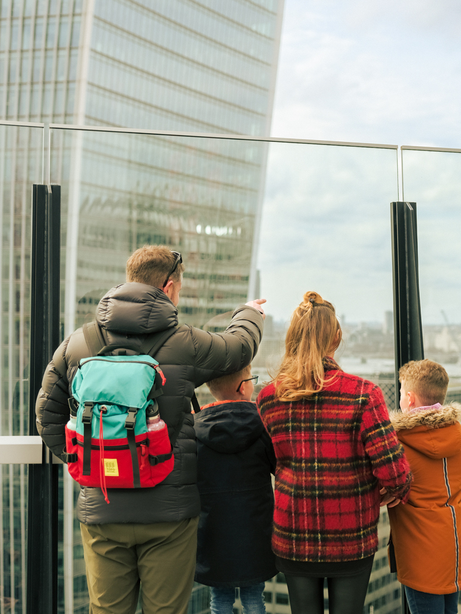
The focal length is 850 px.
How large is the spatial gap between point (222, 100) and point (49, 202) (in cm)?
7484

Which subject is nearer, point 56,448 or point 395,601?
point 56,448

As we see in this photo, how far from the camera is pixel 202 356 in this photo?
3.06m

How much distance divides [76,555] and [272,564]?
0.80 meters

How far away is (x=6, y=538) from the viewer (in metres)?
3.58

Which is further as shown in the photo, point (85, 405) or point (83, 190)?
point (83, 190)

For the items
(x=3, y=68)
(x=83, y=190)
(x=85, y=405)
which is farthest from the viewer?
(x=3, y=68)

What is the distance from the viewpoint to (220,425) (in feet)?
10.9

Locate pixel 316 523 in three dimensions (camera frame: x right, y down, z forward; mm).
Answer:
(308, 768, 3079)

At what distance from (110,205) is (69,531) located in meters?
1.36

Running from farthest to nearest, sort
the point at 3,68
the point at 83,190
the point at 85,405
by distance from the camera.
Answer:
the point at 3,68 → the point at 83,190 → the point at 85,405

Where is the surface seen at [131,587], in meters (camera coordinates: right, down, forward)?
(-0.35, 0.99, 3.09)

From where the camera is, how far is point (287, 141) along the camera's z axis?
12.4ft

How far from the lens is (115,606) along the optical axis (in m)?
3.07

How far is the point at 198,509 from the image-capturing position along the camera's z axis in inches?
122

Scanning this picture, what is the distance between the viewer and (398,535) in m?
3.38

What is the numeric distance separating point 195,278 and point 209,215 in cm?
30

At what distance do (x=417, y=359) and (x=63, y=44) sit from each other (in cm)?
6590

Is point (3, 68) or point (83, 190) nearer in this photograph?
point (83, 190)

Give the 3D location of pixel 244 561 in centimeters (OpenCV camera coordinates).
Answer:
(6, 99, 339)

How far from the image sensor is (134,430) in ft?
9.47

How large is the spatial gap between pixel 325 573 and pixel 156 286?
119 centimetres

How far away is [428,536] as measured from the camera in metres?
3.28
